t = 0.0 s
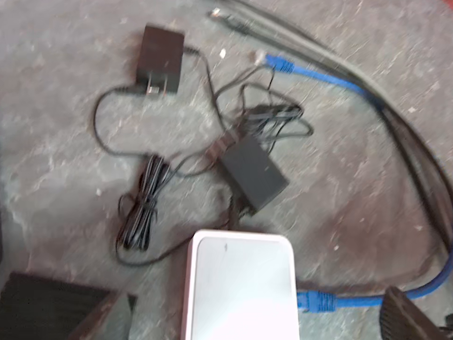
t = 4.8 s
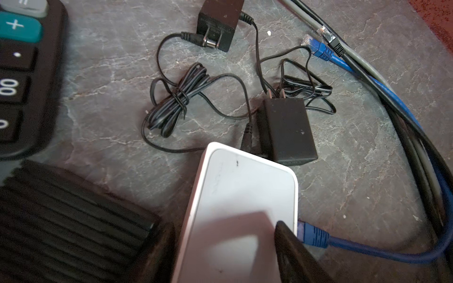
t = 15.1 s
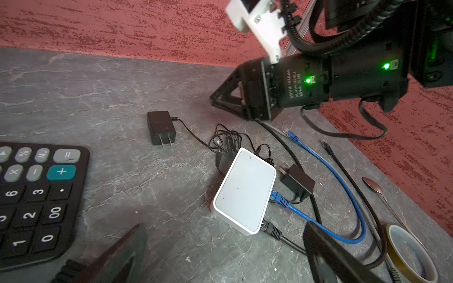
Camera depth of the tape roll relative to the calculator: farther.
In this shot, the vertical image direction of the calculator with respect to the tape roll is up.
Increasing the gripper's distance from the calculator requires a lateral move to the right.
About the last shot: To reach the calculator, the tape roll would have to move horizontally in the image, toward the left.
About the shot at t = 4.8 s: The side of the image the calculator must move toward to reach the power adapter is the right.
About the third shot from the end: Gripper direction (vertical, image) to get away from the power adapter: down.
